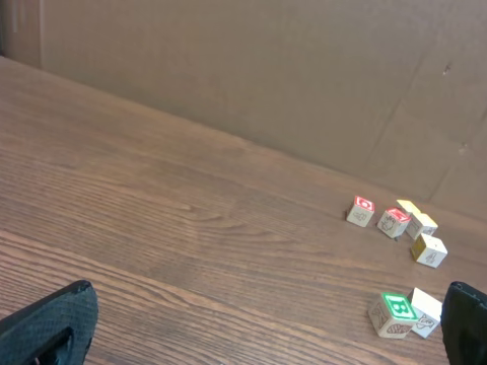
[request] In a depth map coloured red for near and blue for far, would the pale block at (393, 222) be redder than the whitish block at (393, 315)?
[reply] no
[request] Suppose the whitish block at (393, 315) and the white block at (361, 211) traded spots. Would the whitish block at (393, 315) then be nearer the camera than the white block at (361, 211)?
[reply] no
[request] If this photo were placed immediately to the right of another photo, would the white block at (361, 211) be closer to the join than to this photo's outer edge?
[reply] no
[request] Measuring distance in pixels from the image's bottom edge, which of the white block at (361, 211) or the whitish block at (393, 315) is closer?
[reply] the whitish block
